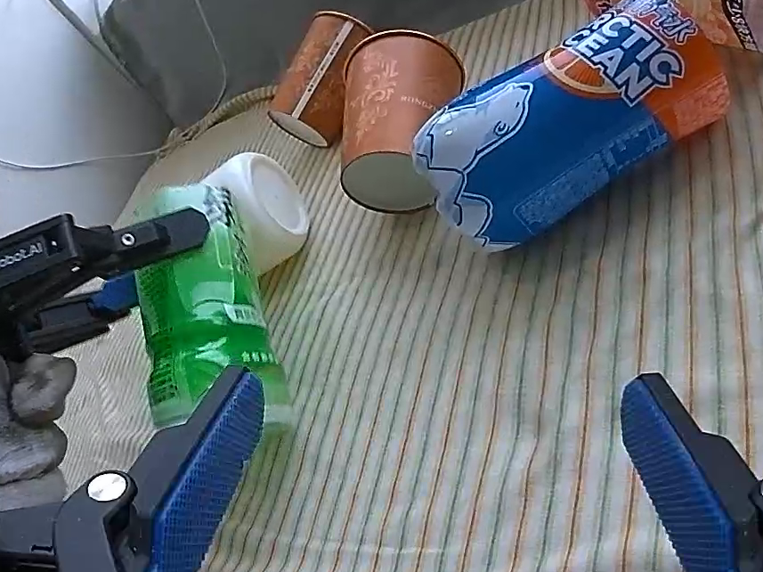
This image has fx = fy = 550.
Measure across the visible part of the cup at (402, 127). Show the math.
Real size ≈ 10.2 cm
Opposite edges: (398, 212), (407, 30)
Size in the image = √((407 - 398)² + (212 - 30)²) = 182 px
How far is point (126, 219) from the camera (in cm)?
58.8
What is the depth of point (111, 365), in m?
0.39
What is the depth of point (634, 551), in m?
0.13
